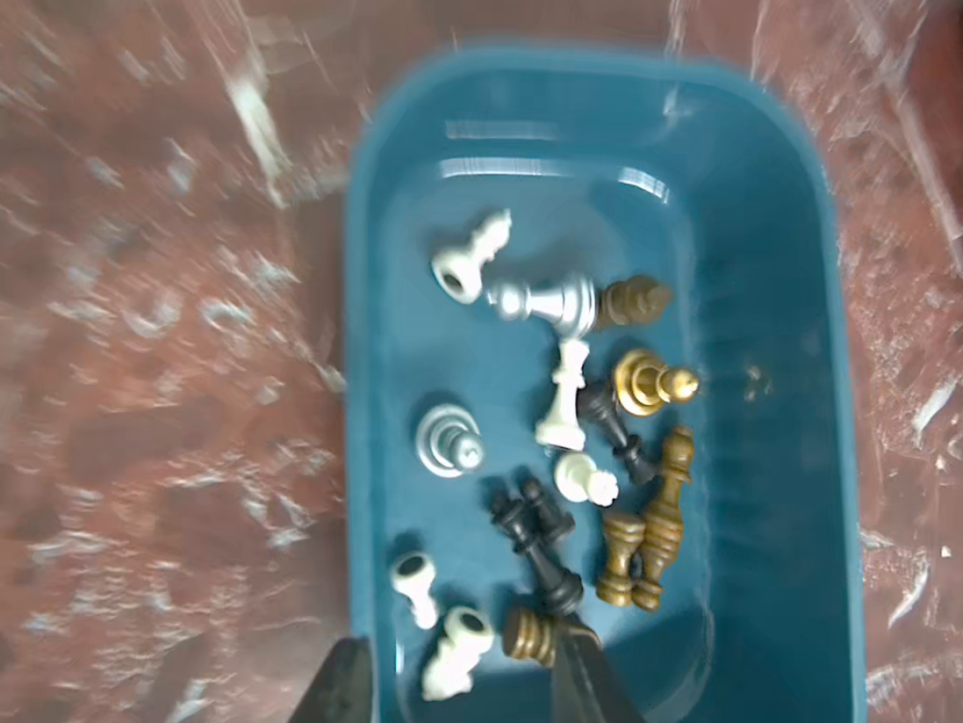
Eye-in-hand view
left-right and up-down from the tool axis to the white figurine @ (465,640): 0.1 centimetres right; 10.4 centimetres down
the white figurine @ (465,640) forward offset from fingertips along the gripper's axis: 8.0 centimetres
